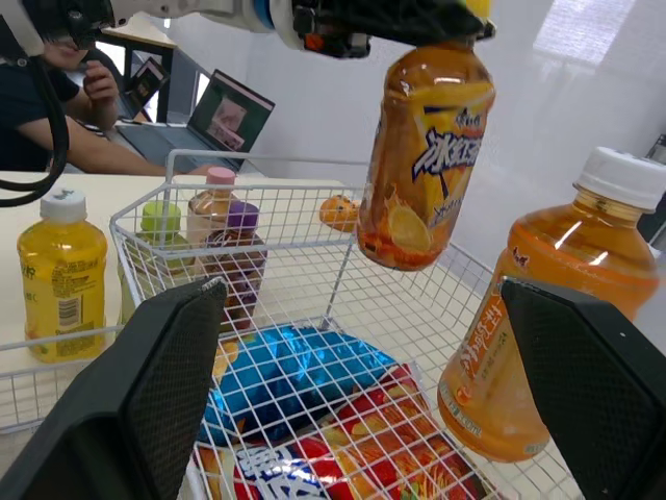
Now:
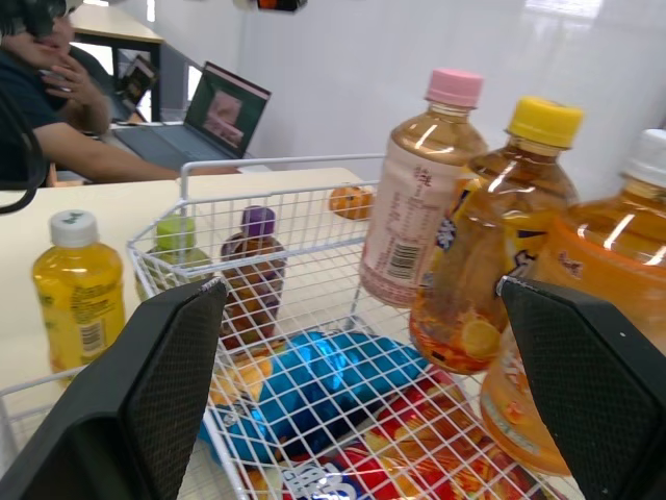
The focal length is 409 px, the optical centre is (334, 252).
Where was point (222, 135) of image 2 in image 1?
[223, 141]
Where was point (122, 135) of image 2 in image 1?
[125, 132]
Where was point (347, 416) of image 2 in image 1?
[310, 412]
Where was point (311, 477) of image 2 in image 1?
[263, 458]
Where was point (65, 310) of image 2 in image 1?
[45, 283]
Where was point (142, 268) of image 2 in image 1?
[121, 242]
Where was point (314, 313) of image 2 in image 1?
[290, 310]
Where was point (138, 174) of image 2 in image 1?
[137, 170]
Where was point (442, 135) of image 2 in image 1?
hidden
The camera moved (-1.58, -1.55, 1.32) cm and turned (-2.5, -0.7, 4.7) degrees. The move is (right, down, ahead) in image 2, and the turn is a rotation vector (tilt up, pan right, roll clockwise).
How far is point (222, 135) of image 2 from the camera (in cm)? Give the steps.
In image 1: (223, 141)
Lens distortion: small
With the camera's turn undone = (223, 141) rotated by (2.5, 0.7, -4.7) degrees = (217, 131)
Disparity in x = 217 - 222 = -5 px, too small to triangulate
Depth: about 120.6 cm
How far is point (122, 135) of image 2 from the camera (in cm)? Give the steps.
In image 1: (125, 132)
Lens distortion: small
With the camera's turn undone = (125, 132) rotated by (2.5, 0.7, -4.7) degrees = (119, 131)
Disparity in y = 131 - 135 = -4 px, too small to triangulate
Depth: about 115.8 cm
